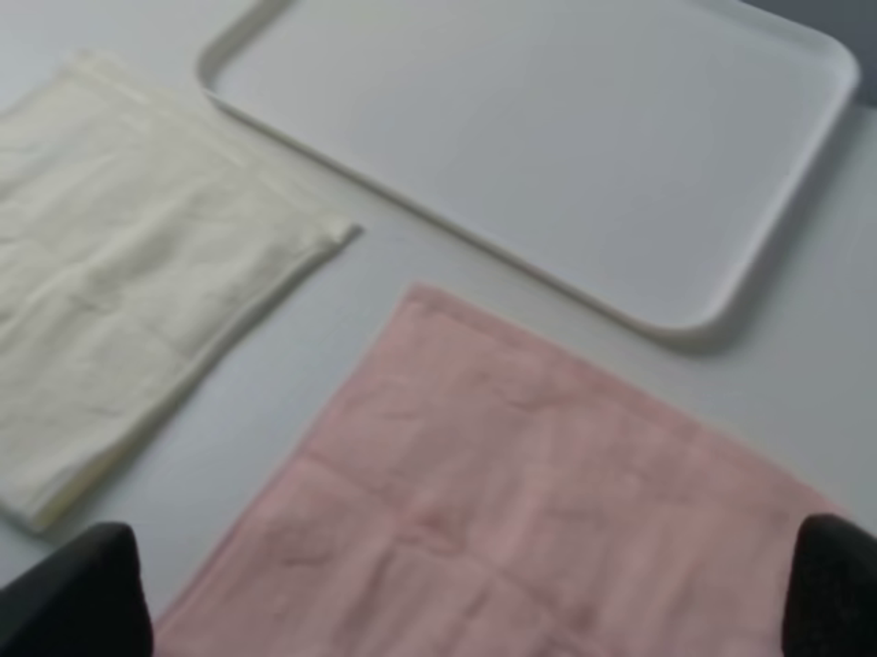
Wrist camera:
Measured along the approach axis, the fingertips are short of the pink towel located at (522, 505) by 0.226 meters.
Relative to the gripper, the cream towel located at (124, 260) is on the left.
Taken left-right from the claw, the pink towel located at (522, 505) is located 0.042 meters to the right.
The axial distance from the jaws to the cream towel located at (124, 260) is 0.346 meters.
